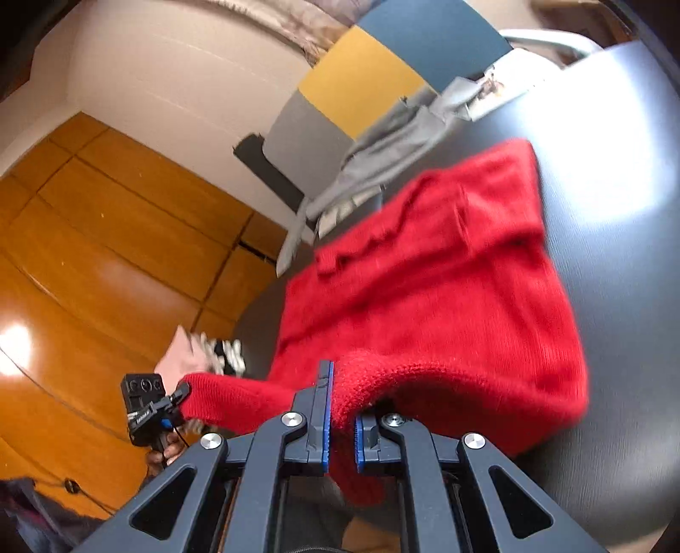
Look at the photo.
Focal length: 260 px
What's the camera depth reading for the spot at (250, 268) in m? Return JSON. -> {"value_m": 1.45}
camera to the spot at (284, 150) distance pls
In m, please. Return JSON. -> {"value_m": 1.05}
Calculate the distance from the spot at (284, 150) to the spot at (544, 275). In m, please. Return JSON. -> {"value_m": 1.18}
The spot at (191, 305) is how far from the camera in m? Return JSON. -> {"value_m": 1.15}
